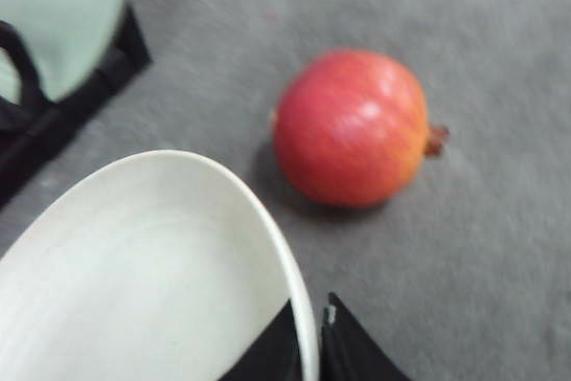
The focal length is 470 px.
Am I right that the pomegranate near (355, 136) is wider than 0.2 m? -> no
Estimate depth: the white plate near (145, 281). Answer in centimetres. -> 19.9 cm
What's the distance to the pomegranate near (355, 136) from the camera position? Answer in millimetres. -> 220 mm
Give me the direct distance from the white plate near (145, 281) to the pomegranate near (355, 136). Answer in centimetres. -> 11.1 cm
